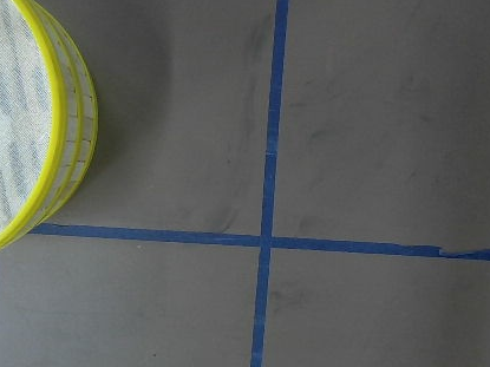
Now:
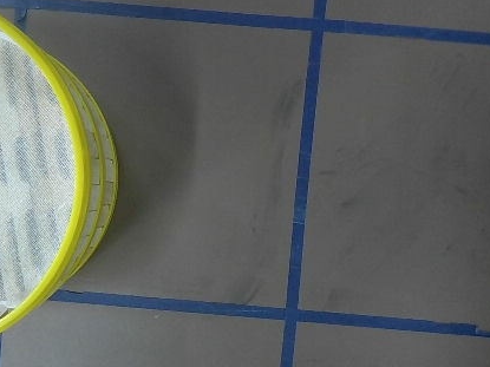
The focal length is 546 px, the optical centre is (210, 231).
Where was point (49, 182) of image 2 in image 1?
[28, 115]
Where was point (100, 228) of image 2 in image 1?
[82, 162]
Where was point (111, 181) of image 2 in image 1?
[91, 117]
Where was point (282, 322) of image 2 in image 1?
[257, 249]
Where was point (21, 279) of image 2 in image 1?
[8, 207]
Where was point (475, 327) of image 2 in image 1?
[439, 249]
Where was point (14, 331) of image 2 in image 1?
[6, 262]
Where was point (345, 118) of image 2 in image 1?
[313, 51]
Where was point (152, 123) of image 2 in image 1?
[129, 61]
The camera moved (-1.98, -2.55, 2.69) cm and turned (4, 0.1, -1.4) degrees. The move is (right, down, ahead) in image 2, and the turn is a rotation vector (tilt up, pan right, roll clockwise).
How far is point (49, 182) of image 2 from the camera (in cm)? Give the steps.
In image 1: (28, 115)
Lens distortion: small
With the camera's turn undone = (28, 115) rotated by (-4, -0.1, 1.4) degrees = (32, 150)
Parallax in y = 150 - 182 = -32 px
Pixels from centre = 150 - 231 = -81 px
Depth = (focal length * move down - pixels from centre * move ahead) / parallax = (546 * (-2.55) - (-81) * 2.69) / (-32) = (-1392.3 - (-217.89)) / (-32) = -1174.41 / (-32) = 36.7 cm
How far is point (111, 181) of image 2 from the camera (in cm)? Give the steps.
In image 1: (91, 117)
Lens distortion: small
With the camera's turn undone = (91, 117) rotated by (-4, -0.1, 1.4) degrees = (94, 153)
Parallax in y = 153 - 181 = -28 px
Pixels from centre = 153 - 231 = -78 px
Depth = (focal length * move down - pixels from centre * move ahead) / parallax = (546 * (-2.55) - (-78) * 2.69) / (-28) = (-1392.3 - (-209.82)) / (-28) = -1182.48 / (-28) = 42.2 cm
